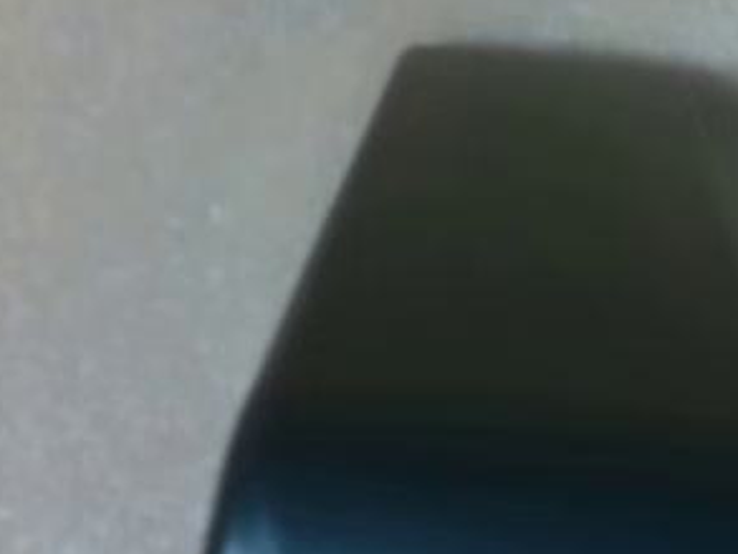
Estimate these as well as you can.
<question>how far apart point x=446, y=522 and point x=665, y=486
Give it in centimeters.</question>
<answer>1.2cm</answer>
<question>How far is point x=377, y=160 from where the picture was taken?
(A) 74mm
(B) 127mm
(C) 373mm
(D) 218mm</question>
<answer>(B) 127mm</answer>
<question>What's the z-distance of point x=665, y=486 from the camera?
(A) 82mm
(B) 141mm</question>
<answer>(A) 82mm</answer>
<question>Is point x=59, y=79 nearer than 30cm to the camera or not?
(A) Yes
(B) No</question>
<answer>(A) Yes</answer>
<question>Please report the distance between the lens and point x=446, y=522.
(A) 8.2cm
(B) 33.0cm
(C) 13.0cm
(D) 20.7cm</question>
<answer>(A) 8.2cm</answer>
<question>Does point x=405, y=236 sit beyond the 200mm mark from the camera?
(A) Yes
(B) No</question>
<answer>(B) No</answer>
